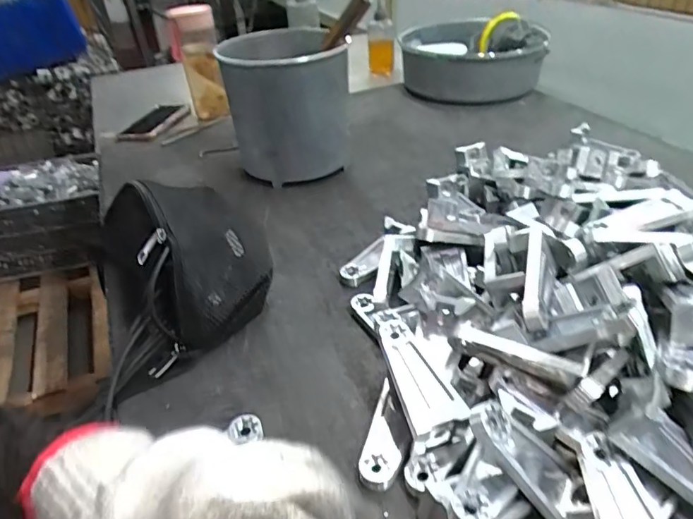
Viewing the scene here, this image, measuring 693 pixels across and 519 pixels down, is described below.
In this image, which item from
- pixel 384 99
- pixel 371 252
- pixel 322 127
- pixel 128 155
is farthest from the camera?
pixel 384 99

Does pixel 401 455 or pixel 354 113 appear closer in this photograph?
pixel 401 455

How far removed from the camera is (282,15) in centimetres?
187.6

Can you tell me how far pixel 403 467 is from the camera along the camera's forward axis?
351mm

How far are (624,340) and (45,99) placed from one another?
2.480m

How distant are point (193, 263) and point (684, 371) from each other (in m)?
0.374

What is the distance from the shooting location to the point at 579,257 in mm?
436

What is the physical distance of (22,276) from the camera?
1641 millimetres

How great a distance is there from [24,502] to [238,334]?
249mm

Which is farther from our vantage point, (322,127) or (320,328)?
(322,127)

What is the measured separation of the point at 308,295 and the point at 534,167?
29.7 centimetres

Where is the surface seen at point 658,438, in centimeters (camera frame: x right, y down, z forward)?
(19.3, 11.0, 31.4)

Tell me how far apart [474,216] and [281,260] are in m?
0.230

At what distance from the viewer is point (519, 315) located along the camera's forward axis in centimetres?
39.5

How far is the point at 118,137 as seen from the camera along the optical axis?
2.995ft

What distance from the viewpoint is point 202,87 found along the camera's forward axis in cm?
95.9

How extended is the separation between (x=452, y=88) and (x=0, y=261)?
4.948ft

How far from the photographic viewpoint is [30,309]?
1.573 meters

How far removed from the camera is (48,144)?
90.79 inches

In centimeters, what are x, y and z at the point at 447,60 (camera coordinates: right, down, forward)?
(18.6, -36.4, 93.2)

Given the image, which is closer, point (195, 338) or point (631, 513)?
point (631, 513)

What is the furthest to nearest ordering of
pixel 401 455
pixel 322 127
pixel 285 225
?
pixel 322 127, pixel 285 225, pixel 401 455

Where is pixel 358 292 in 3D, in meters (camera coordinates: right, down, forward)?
(0.013, 0.034, 0.517)
